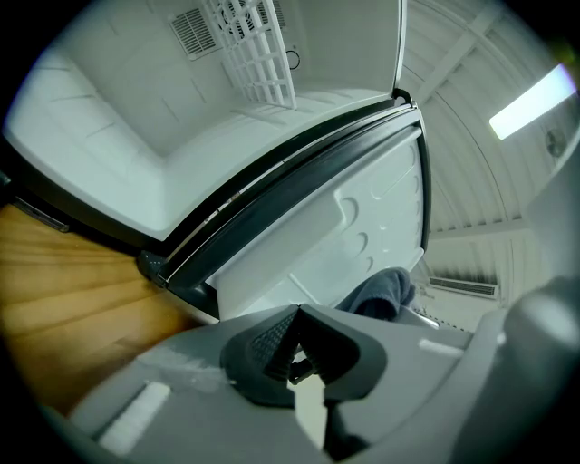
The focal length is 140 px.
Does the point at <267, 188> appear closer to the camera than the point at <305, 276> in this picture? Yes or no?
Yes.
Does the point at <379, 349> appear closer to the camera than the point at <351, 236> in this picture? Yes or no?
Yes.
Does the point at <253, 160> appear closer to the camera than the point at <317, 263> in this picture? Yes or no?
Yes.
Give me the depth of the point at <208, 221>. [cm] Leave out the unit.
11.1
